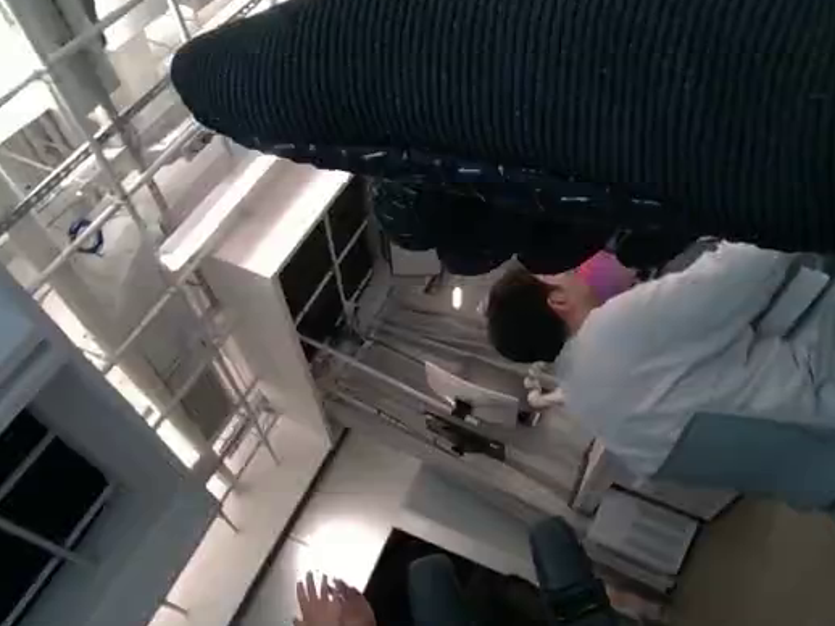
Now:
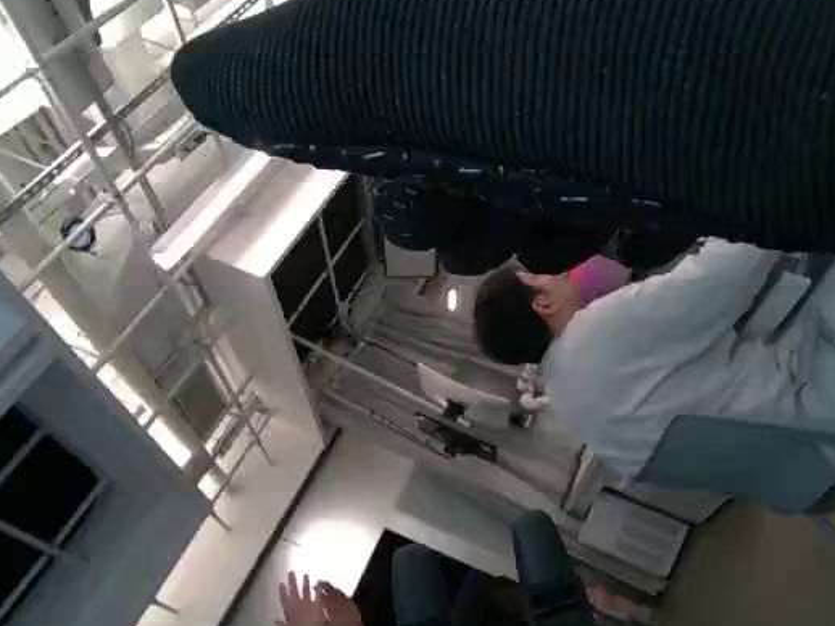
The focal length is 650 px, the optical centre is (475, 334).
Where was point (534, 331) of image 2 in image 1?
[550, 329]
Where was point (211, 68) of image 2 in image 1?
on the gripper
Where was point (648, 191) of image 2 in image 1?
on the gripper
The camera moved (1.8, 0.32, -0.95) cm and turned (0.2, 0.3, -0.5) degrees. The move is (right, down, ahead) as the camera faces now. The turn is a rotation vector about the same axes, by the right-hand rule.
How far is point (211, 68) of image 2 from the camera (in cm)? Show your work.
Match in image 1: it moves with the camera, so can't triangulate
Depth ≈ 7.6 cm
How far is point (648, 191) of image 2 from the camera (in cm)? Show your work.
Match in image 1: it moves with the camera, so can't triangulate
Depth ≈ 6.2 cm
